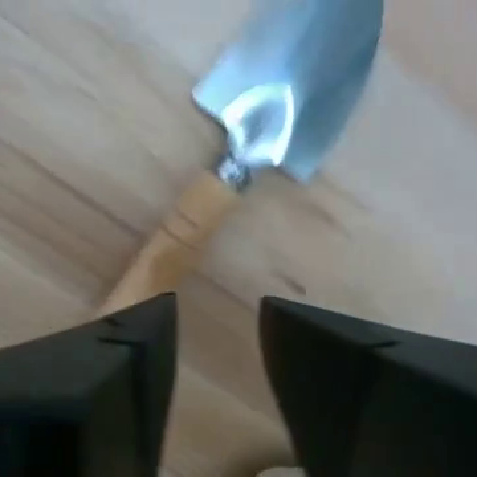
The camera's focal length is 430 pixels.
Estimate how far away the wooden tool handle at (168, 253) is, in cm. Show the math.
Actual size ≈ 1.8 cm
Endpoints: (148, 238), (189, 269)
Apparent size = √((189 - 148)² + (269 - 238)²) = 51 px
Depth = focal length × actual size / apparent size = 430 × 1.8 / 51 = 15.2 cm
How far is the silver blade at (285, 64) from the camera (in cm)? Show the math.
Actual size ≈ 4.4 cm
Endpoints: (241, 36), (351, 107)
Apparent size = √((351 - 241)² + (107 - 36)²) = 131 px
Depth = focal length × actual size / apparent size = 430 × 4.4 / 131 = 14.4 cm
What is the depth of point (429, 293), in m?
0.17
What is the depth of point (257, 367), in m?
0.17
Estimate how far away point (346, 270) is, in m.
0.16
